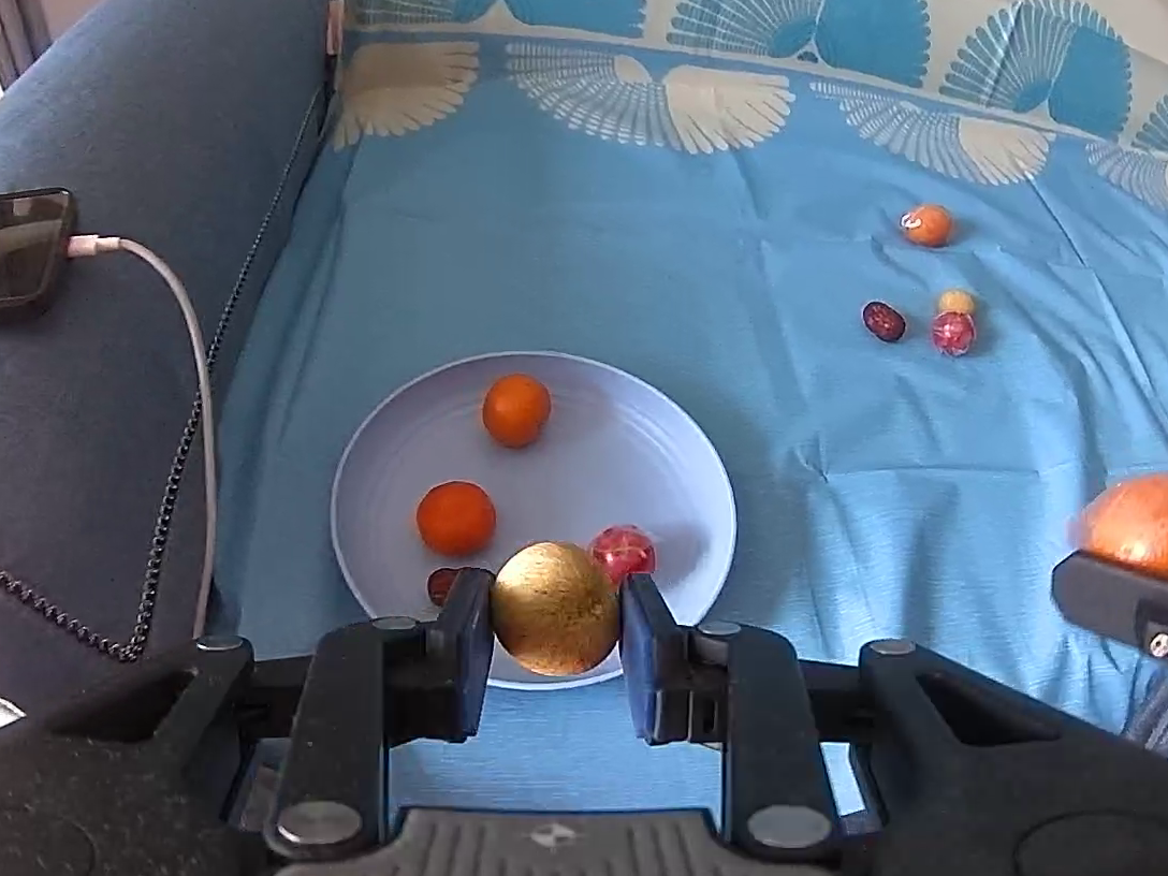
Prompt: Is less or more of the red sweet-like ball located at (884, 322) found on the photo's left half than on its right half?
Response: Less.

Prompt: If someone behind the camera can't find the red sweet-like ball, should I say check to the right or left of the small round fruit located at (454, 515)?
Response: Right.

